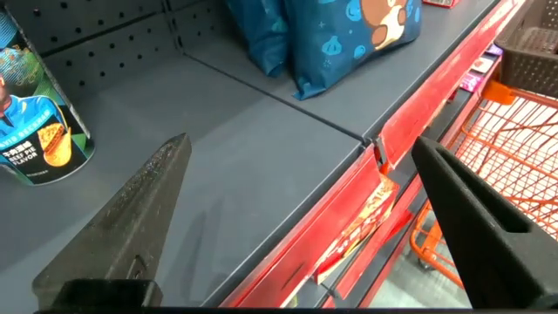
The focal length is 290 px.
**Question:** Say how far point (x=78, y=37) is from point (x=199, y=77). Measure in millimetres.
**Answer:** around 118 mm

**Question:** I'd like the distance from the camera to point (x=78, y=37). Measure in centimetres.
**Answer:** around 27.5 cm

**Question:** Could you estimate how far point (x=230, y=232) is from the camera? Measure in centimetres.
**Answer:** around 18.8 cm

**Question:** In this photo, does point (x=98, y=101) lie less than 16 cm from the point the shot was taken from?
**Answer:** no

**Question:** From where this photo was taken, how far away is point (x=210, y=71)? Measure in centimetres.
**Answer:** around 31.1 cm

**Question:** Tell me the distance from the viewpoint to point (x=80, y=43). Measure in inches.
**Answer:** around 10.9 in

